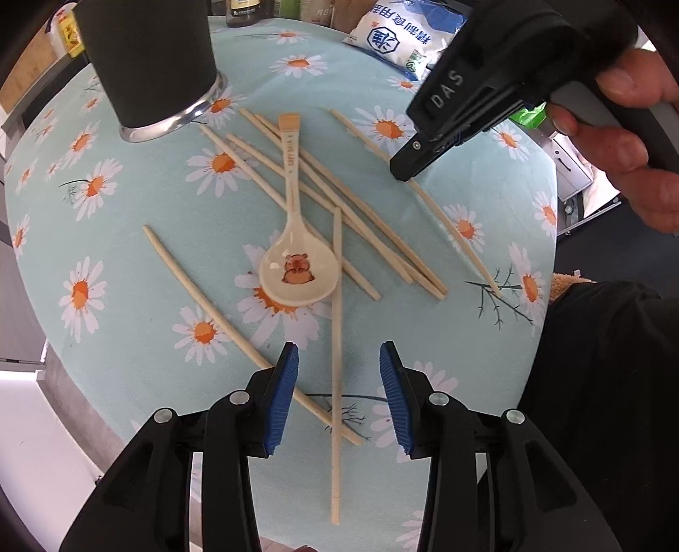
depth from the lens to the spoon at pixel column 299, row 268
About 0.148 m.
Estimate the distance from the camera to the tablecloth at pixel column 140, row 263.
About 0.135 m.
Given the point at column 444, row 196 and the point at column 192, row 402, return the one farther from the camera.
The point at column 444, row 196.
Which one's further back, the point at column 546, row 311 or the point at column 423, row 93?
The point at column 546, row 311.
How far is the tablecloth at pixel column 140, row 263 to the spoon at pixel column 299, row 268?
About 0.109 m.
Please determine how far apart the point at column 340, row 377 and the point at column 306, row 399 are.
About 0.023 m.
